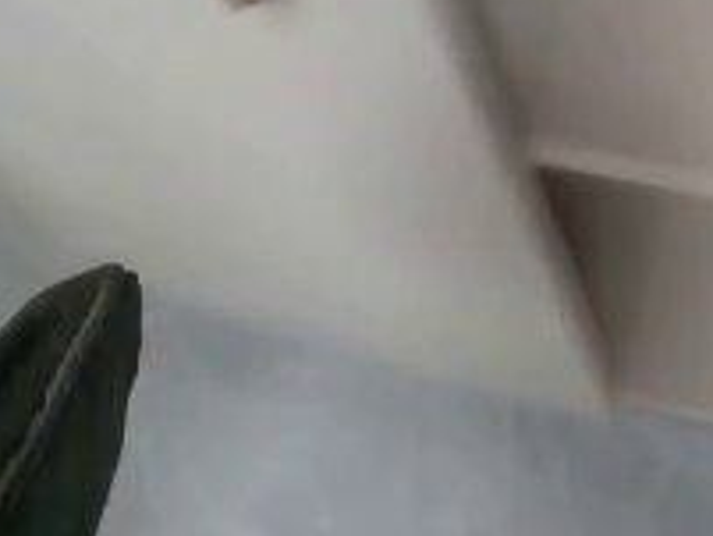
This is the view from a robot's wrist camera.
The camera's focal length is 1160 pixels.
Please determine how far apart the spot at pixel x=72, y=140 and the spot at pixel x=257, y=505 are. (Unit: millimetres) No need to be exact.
403 mm.

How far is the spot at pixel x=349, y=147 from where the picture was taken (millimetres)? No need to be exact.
476 mm.

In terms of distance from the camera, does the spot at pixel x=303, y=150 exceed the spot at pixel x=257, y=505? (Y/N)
N.

